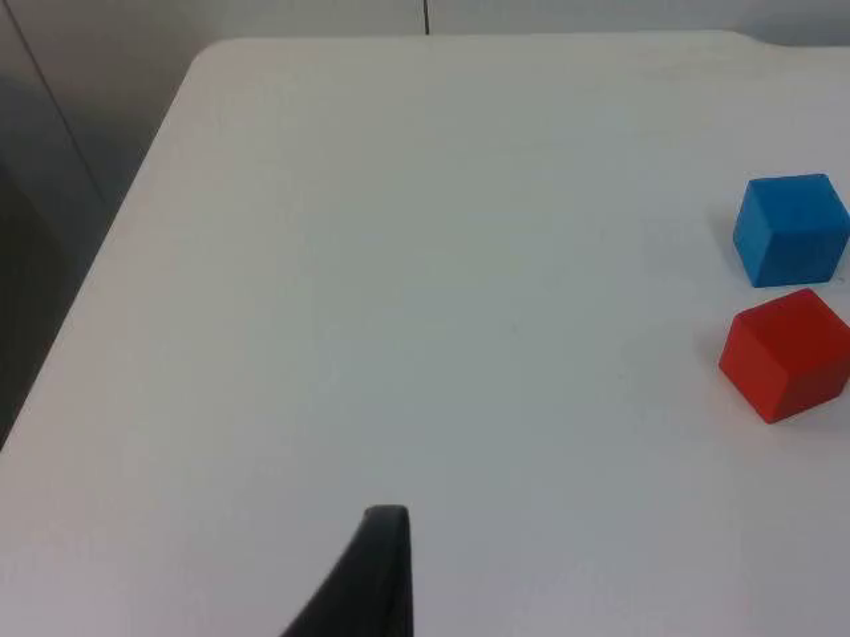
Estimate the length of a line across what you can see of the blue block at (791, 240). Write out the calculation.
Physical size ≈ 6.7 cm
Edges: (787, 177), (795, 283)
Size in pixels = √((795 − 787)² + (283 − 177)²) = 106 px
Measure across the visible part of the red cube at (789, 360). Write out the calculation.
Physical size ≈ 6.3 cm
Edges: (767, 303), (808, 408)
Size in pixels = √((808 − 767)² + (408 − 303)²) = 113 px
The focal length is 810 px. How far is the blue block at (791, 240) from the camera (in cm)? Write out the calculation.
Distance from the camera = focal length × physical size / size in pixels = 810 × 6.7 / 106 = 51.2 cm
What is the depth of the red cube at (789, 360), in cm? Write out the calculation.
Distance from the camera = focal length × physical size / size in pixels = 810 × 6.3 / 113 = 45.2 cm
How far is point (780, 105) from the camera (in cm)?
65.6
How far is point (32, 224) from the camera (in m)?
0.991
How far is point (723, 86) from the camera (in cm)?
67.8
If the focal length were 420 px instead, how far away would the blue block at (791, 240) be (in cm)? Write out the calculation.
Distance from the camera = focal length × physical size / size in pixels = 420 × 6.7 / 106 = 26.5 cm
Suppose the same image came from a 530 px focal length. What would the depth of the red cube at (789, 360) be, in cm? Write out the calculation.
Distance from the camera = focal length × physical size / size in pixels = 530 × 6.3 / 113 = 29.5 cm
